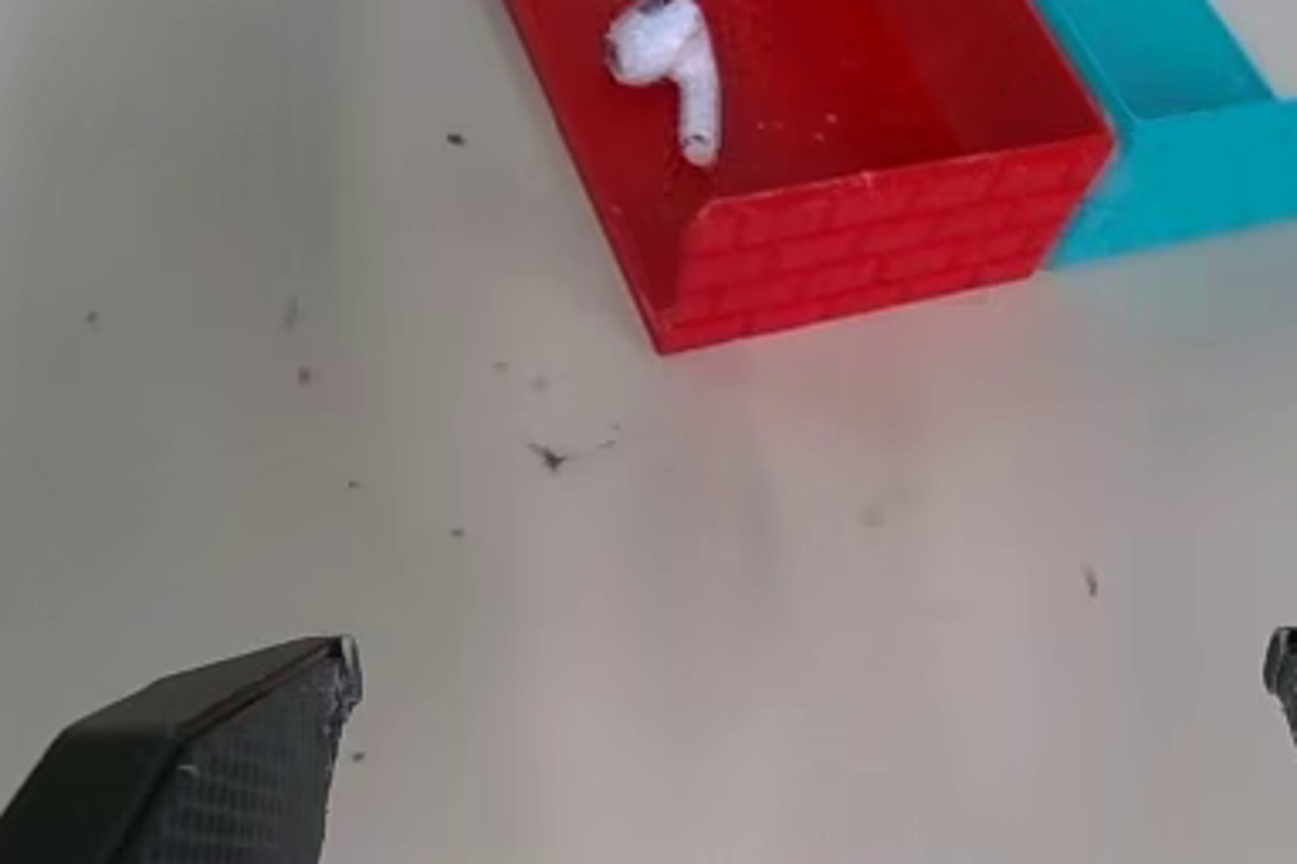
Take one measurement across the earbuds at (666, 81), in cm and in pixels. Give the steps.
True size ≈ 1.8 cm
Edges: (630, 87), (717, 74)
Size in the image = √((717 - 630)² + (87 - 74)²) = 88 px
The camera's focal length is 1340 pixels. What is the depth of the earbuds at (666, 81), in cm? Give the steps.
Distance = focal length × true size / size in the image = 1340 × 1.8 / 88 = 27.4 cm
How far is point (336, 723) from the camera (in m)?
0.10
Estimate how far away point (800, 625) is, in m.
0.23
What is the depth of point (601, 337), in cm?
25.2
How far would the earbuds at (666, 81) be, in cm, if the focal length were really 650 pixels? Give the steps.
Distance = focal length × true size / size in the image = 650 × 1.8 / 88 = 13.3 cm
